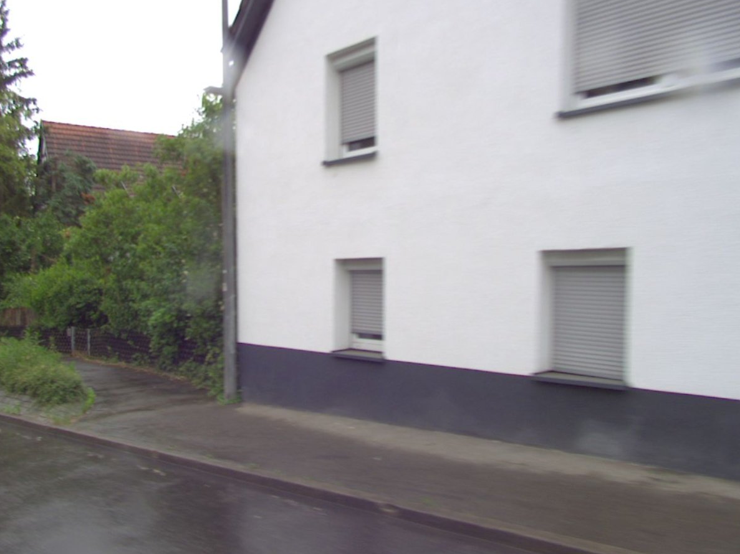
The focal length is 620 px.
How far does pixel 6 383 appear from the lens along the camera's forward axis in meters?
9.34

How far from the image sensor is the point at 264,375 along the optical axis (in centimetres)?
806

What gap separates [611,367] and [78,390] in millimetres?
7147

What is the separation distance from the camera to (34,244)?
68.2 feet

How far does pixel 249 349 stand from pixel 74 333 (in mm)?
10162

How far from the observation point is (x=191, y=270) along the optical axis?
10911mm

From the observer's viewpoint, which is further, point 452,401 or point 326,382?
point 326,382

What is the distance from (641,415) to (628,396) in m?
0.18

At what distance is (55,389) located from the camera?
339 inches

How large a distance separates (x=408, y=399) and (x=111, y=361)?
980cm

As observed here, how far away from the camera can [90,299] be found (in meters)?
16.6

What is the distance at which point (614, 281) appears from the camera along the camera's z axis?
5609mm

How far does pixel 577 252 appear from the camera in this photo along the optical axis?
5.67 meters

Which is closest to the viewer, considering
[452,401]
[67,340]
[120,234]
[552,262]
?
[552,262]

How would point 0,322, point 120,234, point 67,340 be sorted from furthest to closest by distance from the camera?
point 0,322
point 67,340
point 120,234

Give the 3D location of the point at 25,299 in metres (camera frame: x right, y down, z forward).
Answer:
(-10.47, 0.66, 17.78)

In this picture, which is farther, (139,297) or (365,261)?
(139,297)

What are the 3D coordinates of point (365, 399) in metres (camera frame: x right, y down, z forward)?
(-0.06, 1.36, 7.06)

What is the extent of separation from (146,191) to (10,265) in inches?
409

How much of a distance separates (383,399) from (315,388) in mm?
1031

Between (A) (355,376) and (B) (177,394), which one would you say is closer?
(A) (355,376)

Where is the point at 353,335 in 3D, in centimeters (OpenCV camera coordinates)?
(-21, 69, 750)

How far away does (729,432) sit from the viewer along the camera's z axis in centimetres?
479
